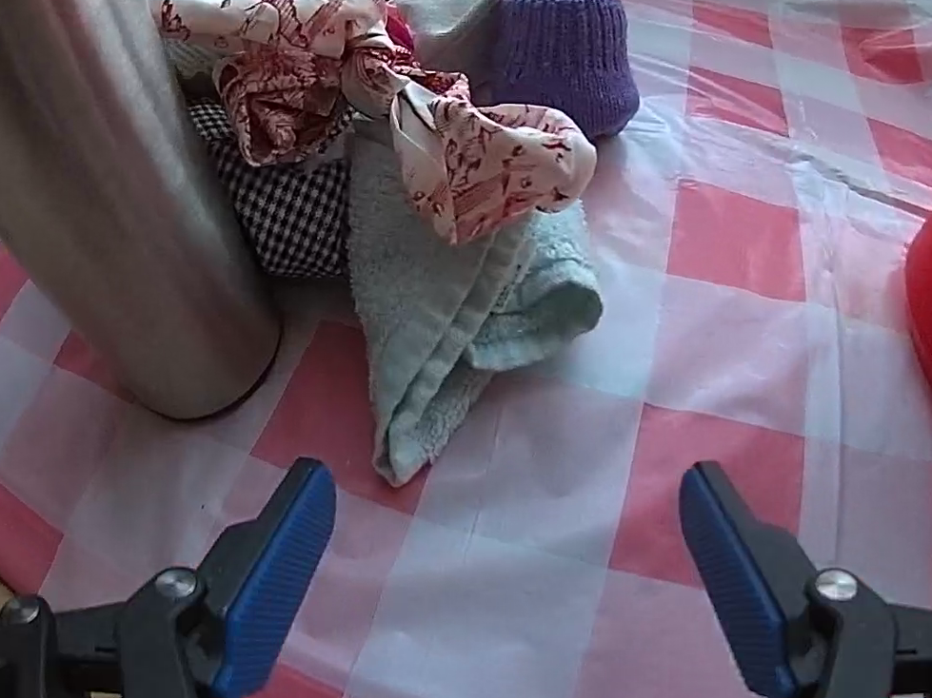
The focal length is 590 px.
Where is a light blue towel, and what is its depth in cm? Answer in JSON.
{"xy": [449, 318], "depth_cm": 16.0}
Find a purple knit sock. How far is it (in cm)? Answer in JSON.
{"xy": [560, 38], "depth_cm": 21.2}
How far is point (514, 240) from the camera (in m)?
0.165
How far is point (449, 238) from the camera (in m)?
0.151
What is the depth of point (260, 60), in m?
0.146
